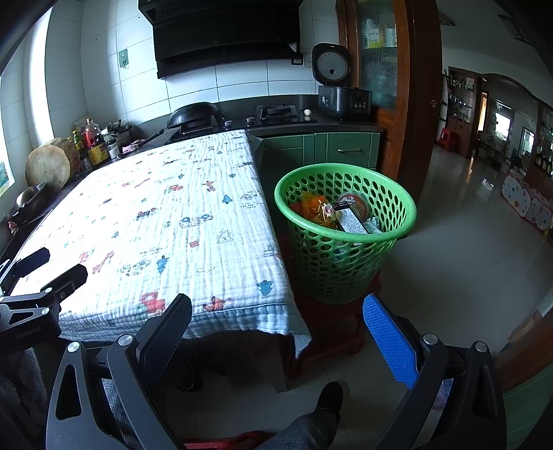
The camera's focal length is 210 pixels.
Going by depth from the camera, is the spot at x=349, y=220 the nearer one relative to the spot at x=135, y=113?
yes
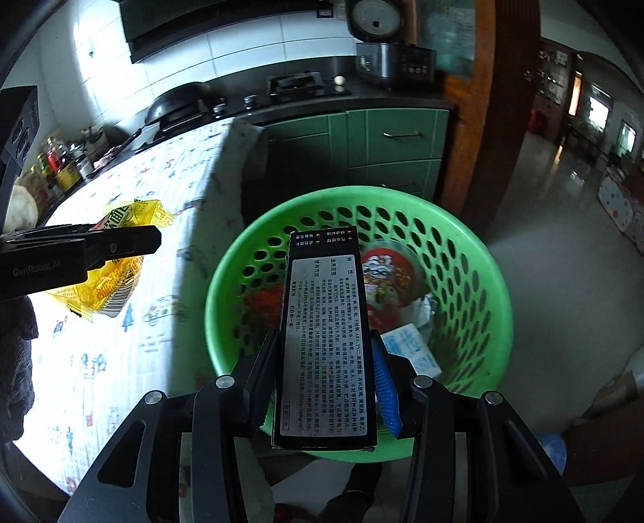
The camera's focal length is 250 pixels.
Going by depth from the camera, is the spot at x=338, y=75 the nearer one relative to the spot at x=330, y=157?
no
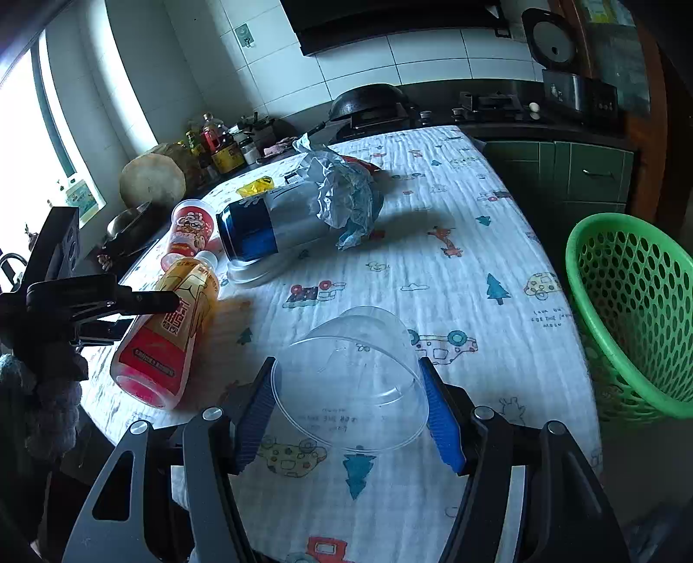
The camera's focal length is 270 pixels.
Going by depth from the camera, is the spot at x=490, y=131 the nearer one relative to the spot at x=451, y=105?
yes
